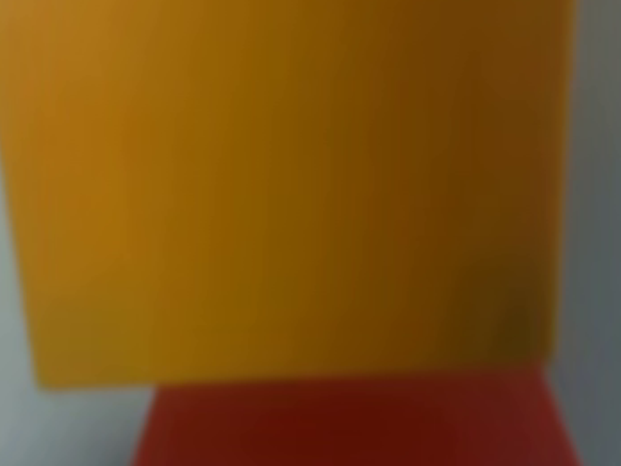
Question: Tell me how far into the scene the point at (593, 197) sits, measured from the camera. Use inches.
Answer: 4.9 in

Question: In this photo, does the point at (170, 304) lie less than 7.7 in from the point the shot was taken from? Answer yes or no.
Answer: yes

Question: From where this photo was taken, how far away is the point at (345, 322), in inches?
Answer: 3.3 in

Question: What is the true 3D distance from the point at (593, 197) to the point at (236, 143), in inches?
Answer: 2.3 in

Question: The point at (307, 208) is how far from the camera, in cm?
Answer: 8.2 cm

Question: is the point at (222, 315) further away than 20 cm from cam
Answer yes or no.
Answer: no

